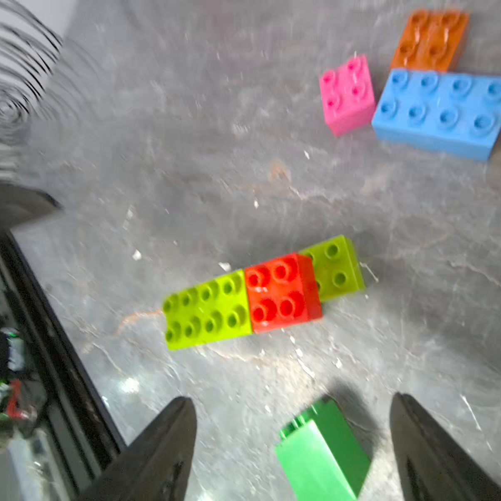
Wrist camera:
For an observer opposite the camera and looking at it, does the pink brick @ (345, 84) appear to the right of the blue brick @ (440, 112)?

yes

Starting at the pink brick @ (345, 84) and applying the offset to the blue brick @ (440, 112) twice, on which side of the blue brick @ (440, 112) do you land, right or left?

right

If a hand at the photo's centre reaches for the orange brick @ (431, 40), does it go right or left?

right

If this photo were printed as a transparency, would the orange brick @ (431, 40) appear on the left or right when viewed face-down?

left

